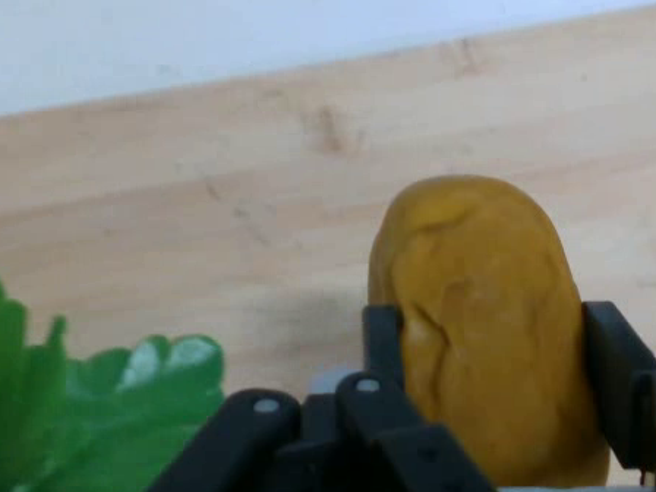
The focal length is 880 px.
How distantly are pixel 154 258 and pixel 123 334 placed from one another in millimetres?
30

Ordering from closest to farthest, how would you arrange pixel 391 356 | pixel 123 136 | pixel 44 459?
pixel 391 356 < pixel 44 459 < pixel 123 136

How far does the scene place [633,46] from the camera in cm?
35.7

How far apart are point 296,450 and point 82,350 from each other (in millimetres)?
170

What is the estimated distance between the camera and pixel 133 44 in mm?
368

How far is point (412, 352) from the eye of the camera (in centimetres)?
17.7

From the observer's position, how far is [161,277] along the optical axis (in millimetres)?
305

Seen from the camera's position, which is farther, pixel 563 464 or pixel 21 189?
pixel 21 189

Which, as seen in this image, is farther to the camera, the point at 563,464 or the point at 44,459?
the point at 44,459

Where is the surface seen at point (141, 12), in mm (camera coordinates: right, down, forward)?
(-78, -98, 376)

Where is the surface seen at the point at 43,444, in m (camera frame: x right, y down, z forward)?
(-0.084, 0.059, 0.265)

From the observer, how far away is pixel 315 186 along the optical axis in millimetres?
324

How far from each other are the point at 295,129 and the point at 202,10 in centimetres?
7.8

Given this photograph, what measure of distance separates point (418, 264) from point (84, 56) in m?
0.230

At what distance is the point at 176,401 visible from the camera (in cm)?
27.8

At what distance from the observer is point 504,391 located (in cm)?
17.4

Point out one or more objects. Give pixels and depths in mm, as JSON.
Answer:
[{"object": "yellow-brown potato", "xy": [486, 325], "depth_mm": 178}]

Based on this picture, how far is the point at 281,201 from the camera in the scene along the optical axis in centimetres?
32.0
